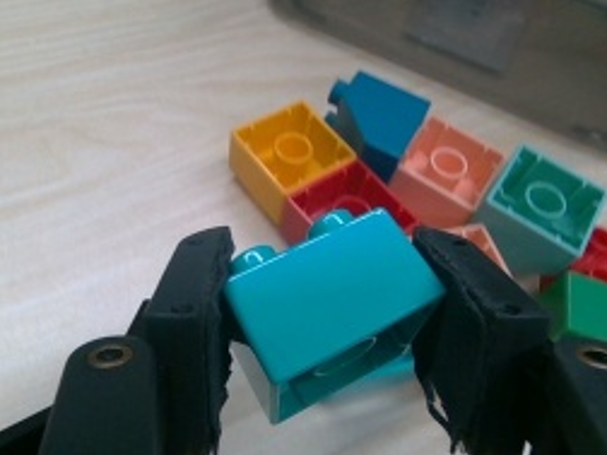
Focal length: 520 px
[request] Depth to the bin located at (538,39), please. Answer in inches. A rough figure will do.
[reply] 11 inches
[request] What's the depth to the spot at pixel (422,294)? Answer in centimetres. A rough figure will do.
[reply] 9 centimetres
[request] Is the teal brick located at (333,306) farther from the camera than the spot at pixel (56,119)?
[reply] nope
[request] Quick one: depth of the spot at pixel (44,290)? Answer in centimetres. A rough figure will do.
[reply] 16 centimetres
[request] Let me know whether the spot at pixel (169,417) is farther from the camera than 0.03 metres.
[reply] yep
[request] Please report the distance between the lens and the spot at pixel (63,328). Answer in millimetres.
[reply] 156 millimetres
